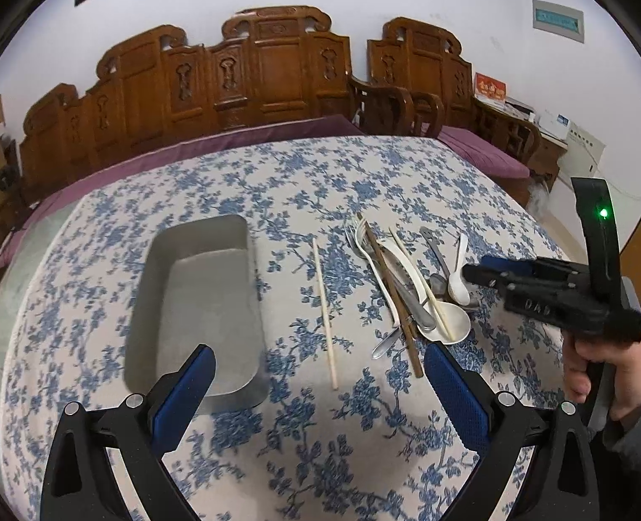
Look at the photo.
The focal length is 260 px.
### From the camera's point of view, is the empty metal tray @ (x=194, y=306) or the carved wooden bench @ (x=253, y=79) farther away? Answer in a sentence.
From the camera's viewpoint, the farther of the carved wooden bench @ (x=253, y=79) and the empty metal tray @ (x=194, y=306) is the carved wooden bench.

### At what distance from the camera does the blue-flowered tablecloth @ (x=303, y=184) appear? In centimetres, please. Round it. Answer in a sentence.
Relative to the camera, the blue-flowered tablecloth @ (x=303, y=184) sits at a depth of 45 cm.

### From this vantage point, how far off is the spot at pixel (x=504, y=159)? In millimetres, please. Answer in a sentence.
Seen from the camera, the spot at pixel (x=504, y=159) lies at a depth of 899 mm.

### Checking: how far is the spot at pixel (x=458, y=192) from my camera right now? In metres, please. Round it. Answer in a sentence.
From the viewpoint of this photo, the spot at pixel (x=458, y=192) is 0.45 m away.

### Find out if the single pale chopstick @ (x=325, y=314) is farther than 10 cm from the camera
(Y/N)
Y

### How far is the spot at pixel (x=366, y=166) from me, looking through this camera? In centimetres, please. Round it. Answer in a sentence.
Relative to the camera, the spot at pixel (x=366, y=166) sits at a depth of 50 cm.

